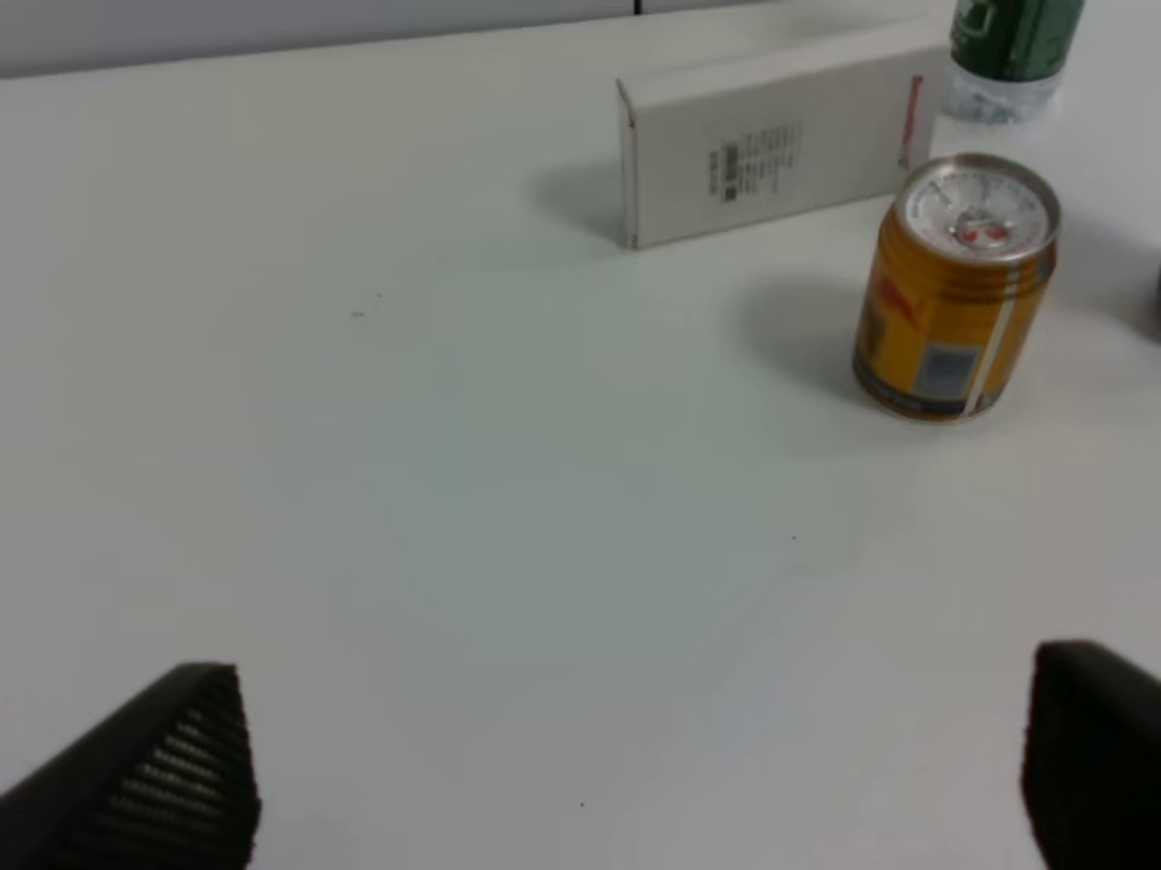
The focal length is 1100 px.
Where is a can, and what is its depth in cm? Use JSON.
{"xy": [955, 290], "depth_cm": 38.9}
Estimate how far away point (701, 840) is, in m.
0.341
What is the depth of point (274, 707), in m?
0.376
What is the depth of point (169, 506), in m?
0.433
